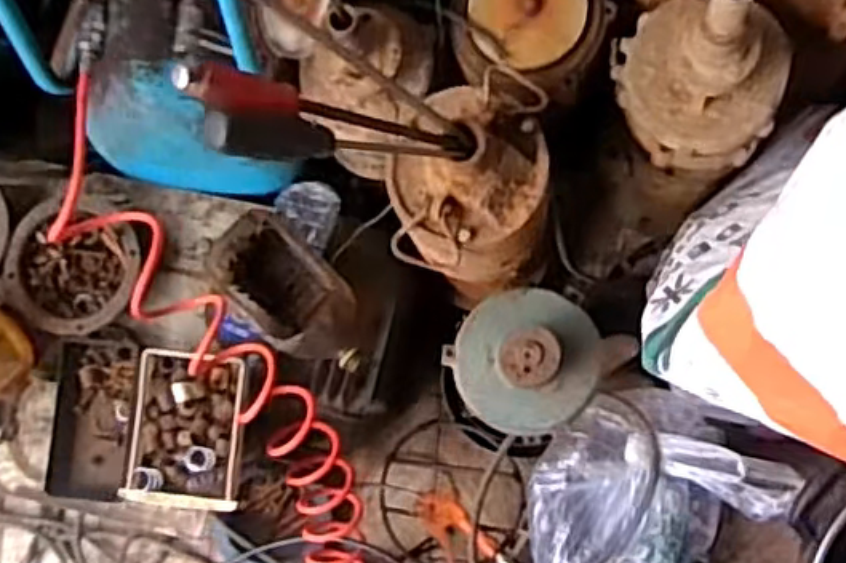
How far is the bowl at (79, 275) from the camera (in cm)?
103.8
